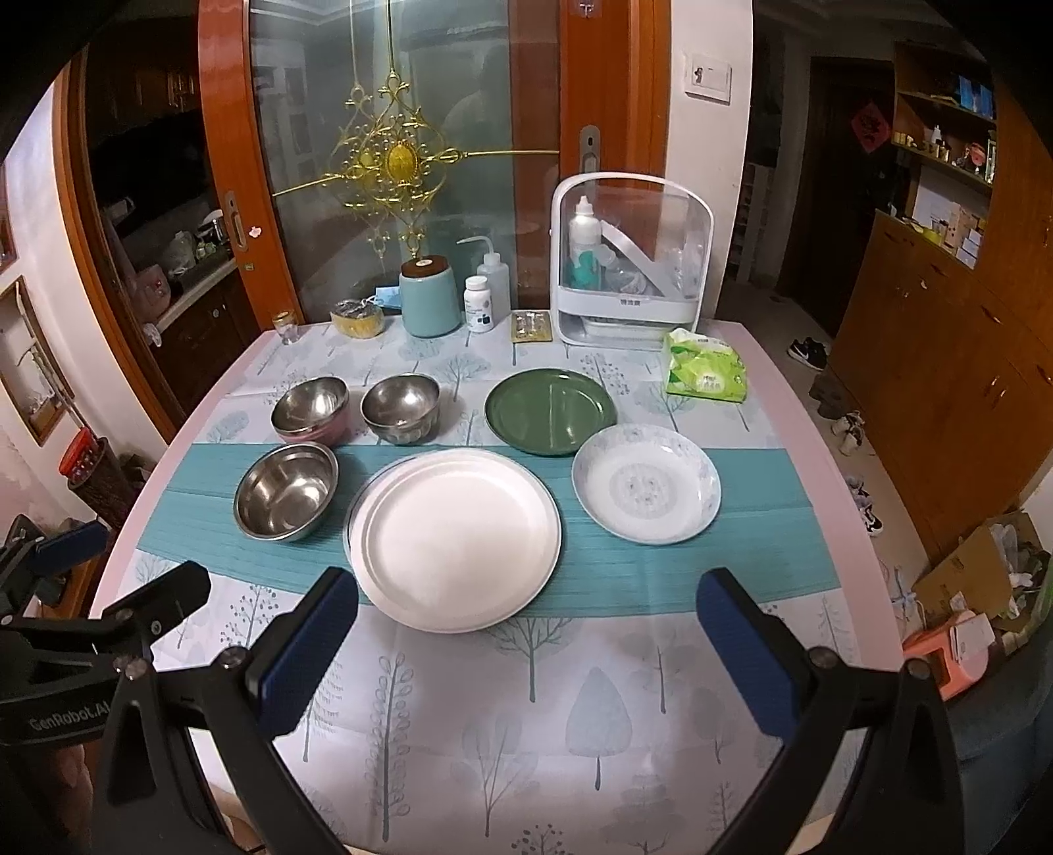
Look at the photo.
To slide the green packet near (x=707, y=366) to the nearest side edge of the photo, which way should it move, right or left?
=> right
If the green packet near (x=707, y=366) were pushed directly toward the centre of the photo, which way would it move in the image, left or right?
=> left
